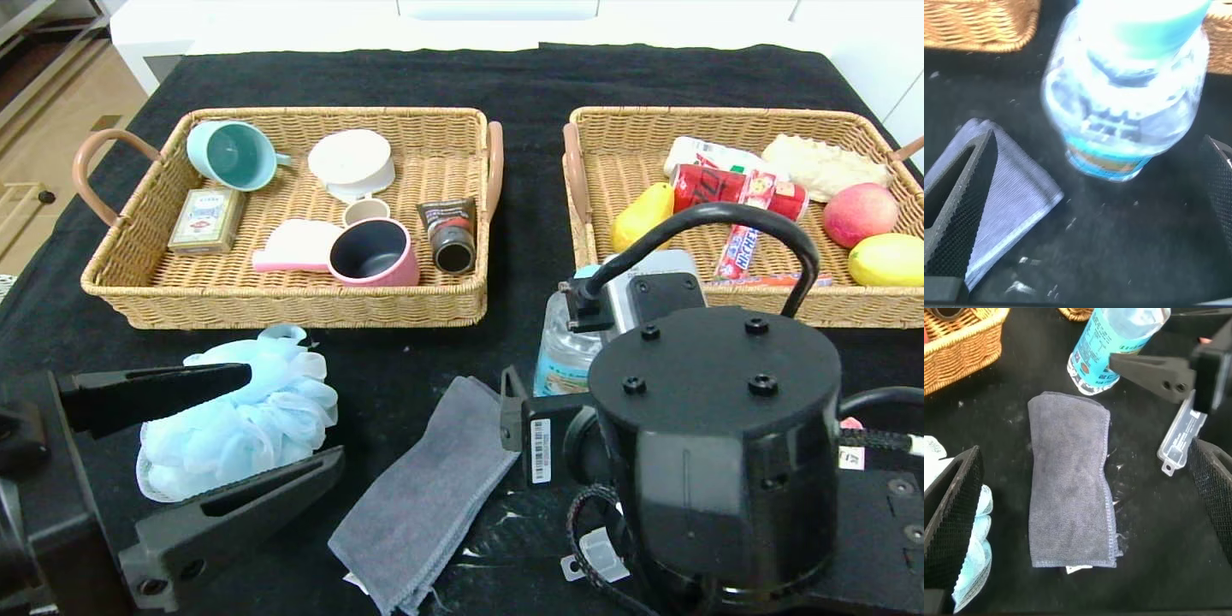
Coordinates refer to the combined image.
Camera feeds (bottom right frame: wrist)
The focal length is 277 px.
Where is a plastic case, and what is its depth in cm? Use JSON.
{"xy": [1181, 436], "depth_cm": 36.3}
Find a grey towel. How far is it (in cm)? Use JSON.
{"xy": [1070, 479], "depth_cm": 27.9}
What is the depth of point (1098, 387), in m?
0.342
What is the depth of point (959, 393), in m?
0.306
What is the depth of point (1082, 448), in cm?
29.3
